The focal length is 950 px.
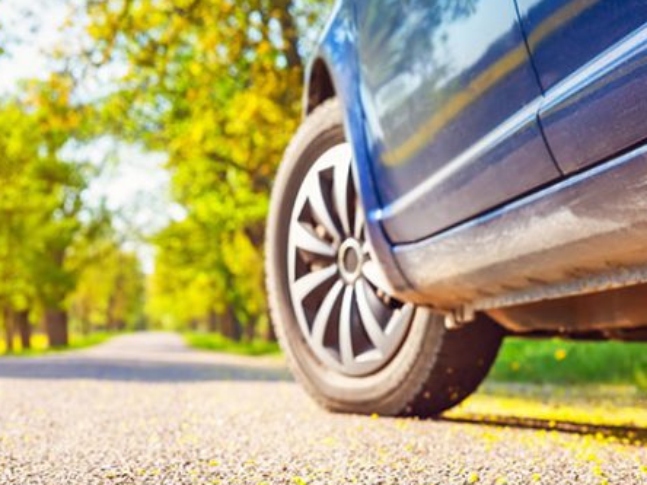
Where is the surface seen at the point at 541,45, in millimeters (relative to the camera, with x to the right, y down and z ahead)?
(525, -474, 2301)

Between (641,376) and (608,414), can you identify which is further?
(641,376)

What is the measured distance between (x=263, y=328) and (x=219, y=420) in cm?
2142

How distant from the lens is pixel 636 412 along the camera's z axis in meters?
4.90

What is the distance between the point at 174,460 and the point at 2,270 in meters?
31.0

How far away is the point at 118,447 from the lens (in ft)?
9.91

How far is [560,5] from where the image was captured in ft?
7.22

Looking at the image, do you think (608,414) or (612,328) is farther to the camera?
(608,414)

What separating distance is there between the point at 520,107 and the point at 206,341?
37.2 m

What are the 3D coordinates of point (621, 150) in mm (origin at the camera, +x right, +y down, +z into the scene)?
(659, -203, 2117)

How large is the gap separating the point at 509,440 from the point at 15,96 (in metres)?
26.7

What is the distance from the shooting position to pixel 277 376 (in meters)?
9.18

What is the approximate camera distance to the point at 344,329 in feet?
12.6

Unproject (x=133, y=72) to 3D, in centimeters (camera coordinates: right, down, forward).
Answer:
(-274, -246, 1356)

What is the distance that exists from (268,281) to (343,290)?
59 cm

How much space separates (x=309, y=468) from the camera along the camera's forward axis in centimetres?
259

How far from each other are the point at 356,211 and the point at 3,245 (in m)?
29.2

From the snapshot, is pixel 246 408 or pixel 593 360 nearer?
pixel 246 408

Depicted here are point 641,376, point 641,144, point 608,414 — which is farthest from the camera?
point 641,376

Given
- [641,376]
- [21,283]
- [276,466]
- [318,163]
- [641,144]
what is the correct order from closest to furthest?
[641,144], [276,466], [318,163], [641,376], [21,283]

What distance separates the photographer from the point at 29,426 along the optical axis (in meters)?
3.69

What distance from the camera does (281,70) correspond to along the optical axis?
40.9ft

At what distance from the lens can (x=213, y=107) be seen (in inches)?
680
